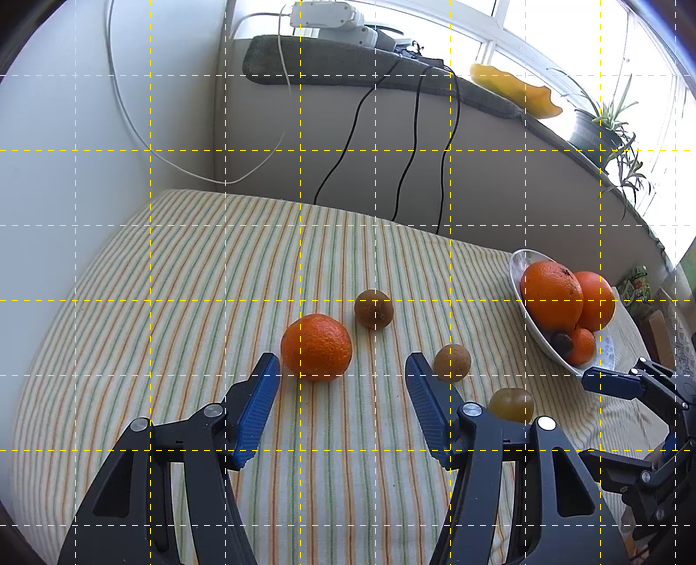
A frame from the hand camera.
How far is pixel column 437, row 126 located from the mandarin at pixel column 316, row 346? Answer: Approximately 36.4 centimeters.
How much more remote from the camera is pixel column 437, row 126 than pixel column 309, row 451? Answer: 20.3 centimeters.
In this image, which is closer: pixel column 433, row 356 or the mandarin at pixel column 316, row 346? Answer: It's the mandarin at pixel column 316, row 346.
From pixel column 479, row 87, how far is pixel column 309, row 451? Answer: Approximately 48.0 centimeters.
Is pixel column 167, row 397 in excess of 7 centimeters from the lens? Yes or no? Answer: yes
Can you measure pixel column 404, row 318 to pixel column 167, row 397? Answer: Around 16.9 centimeters.
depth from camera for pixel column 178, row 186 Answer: The camera is 29.4 centimeters from pixel column 178, row 186.
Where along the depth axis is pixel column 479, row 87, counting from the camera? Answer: 28.0 centimeters or so.
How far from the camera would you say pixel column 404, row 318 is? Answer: Approximately 19.5 centimeters.
